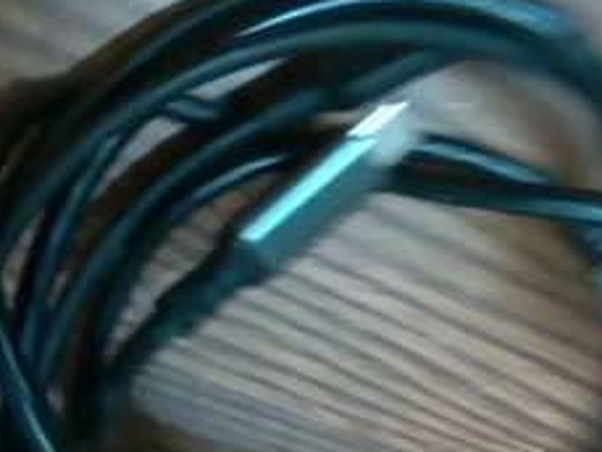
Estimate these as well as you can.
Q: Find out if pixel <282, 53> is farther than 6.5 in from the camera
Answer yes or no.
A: no
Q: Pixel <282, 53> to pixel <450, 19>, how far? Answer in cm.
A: 2.6 cm
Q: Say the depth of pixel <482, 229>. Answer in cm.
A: 15.2 cm
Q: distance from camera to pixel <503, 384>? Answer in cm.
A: 15.9 cm
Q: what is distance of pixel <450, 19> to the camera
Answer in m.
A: 0.136 m
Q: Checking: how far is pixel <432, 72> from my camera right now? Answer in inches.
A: 5.6 in
